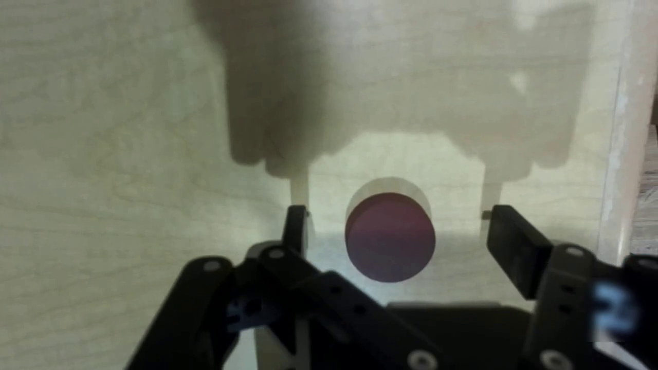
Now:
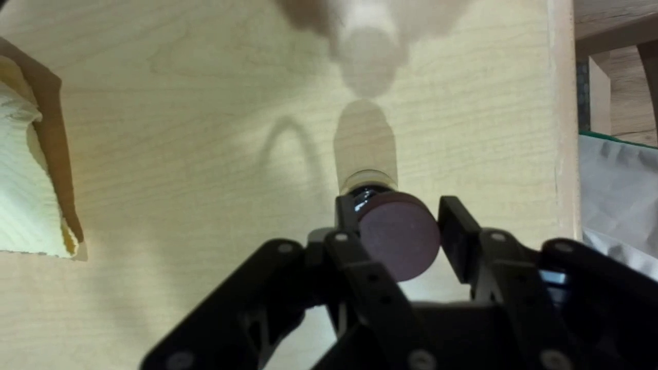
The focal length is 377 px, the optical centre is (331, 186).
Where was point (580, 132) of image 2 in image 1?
hidden
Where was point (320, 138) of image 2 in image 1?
hidden
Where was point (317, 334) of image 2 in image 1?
out of view
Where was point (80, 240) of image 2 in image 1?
out of view
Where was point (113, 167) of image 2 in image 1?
out of view
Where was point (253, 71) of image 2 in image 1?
[125, 211]
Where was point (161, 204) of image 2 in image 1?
out of view
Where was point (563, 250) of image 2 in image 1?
on the gripper
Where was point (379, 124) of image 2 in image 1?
hidden
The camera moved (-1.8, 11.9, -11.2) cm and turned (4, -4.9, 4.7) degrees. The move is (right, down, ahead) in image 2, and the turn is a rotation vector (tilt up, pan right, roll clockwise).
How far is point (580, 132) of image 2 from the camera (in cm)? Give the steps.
Same point in image 1: hidden, so can't triangulate
Depth: about 48.7 cm
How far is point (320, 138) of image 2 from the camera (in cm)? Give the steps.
Same point in image 1: hidden, so can't triangulate
Depth: about 29.8 cm
